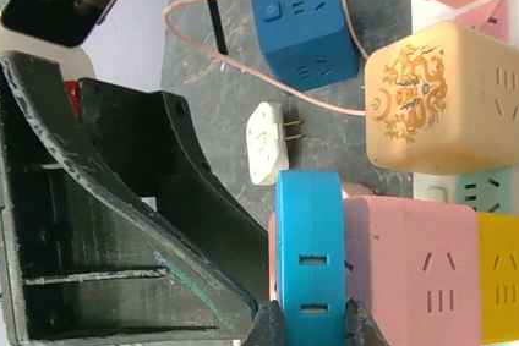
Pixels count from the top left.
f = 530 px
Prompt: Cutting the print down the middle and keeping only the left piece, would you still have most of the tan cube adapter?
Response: No

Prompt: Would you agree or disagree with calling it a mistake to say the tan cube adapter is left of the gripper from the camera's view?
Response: Agree

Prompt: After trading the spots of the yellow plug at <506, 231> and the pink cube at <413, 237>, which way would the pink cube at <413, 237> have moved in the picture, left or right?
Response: Right

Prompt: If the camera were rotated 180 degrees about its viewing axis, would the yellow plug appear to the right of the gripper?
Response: No

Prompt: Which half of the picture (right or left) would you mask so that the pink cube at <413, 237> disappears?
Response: Right

